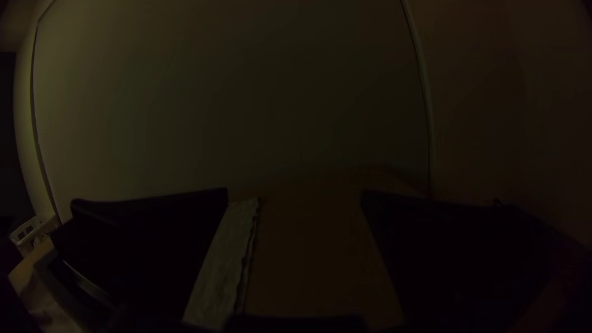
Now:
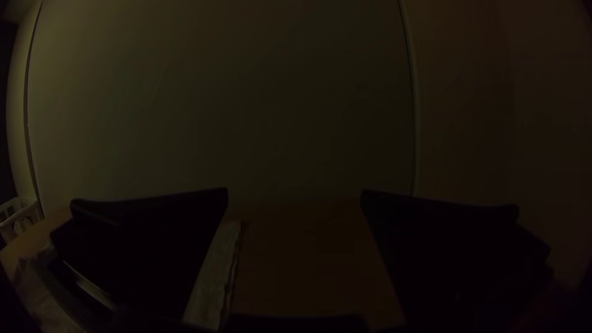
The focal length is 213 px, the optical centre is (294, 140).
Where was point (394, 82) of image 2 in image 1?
[396, 46]
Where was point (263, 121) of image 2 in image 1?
[270, 96]
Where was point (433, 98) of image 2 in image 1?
[437, 59]
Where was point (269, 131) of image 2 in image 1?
[278, 105]
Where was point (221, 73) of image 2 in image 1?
[223, 56]
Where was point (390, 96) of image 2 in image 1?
[394, 60]
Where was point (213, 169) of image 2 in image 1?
[225, 151]
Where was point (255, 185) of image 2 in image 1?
[270, 162]
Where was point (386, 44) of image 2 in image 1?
[383, 10]
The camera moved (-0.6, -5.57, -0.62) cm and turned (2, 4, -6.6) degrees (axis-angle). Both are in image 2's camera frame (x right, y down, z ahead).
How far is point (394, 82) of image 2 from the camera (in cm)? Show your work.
In image 1: (396, 46)
Lens distortion: too large to triangulate
Estimated depth ≈ 60.8 cm
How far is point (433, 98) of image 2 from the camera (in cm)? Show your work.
In image 1: (437, 59)
Lens distortion: too large to triangulate
Estimated depth ≈ 59.7 cm
